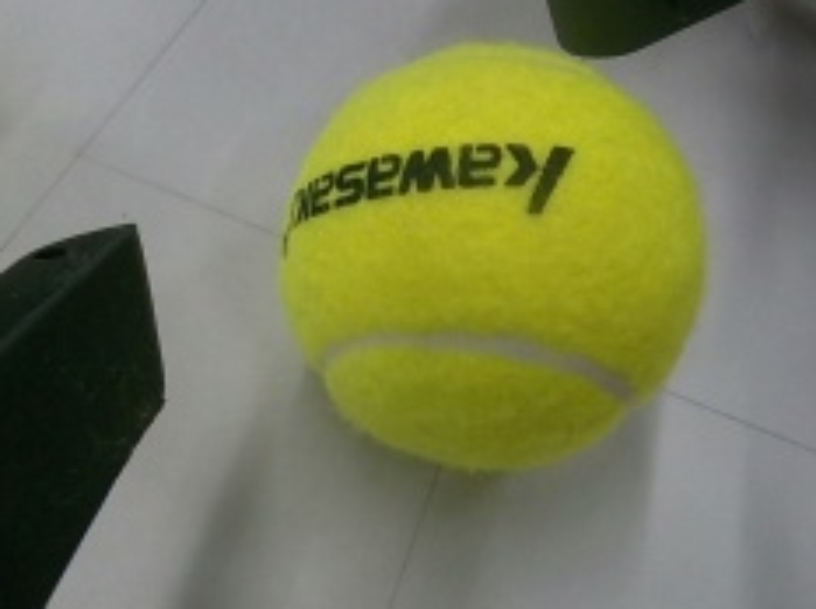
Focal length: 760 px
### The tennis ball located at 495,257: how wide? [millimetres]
59 millimetres

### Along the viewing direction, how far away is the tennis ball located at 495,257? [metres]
0.093 metres

